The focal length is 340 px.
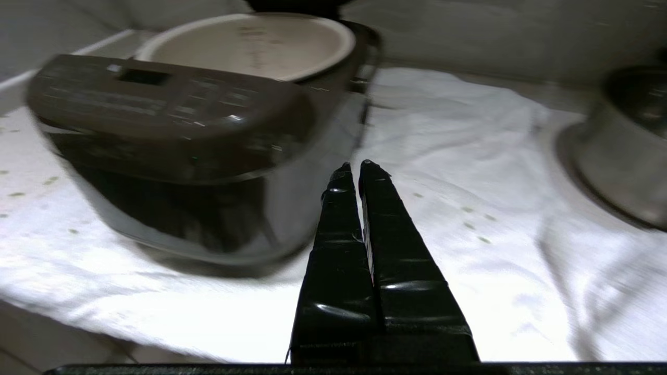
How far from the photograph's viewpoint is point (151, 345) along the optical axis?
30.1 cm

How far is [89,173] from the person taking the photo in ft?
0.814

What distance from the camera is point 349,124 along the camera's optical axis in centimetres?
35.4

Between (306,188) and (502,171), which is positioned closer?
(306,188)

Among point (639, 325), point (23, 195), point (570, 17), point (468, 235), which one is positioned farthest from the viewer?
point (570, 17)

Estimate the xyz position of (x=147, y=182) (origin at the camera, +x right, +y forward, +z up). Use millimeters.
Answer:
(-133, 233, 7)

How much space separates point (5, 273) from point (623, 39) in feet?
2.915

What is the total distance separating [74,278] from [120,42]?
0.656 m

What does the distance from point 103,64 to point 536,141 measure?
547 millimetres

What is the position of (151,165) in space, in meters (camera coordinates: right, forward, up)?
(-0.125, 0.222, 0.018)

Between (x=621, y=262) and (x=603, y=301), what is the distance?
4.5 centimetres

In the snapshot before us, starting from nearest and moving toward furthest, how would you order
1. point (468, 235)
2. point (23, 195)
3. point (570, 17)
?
point (468, 235) < point (23, 195) < point (570, 17)

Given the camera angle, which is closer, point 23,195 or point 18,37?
point 23,195

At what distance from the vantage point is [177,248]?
0.294 m

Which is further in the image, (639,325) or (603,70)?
(603,70)

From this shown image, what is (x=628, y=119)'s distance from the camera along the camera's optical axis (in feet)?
1.253

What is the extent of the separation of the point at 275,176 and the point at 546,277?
281mm

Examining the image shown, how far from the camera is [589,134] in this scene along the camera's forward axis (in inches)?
17.57

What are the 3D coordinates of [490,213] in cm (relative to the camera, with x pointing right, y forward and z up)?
(18.1, 39.6, -2.5)

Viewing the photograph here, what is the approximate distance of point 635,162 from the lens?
0.382 metres

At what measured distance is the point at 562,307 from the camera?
305mm

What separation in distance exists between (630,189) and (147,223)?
1.705ft

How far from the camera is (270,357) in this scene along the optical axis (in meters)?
0.285
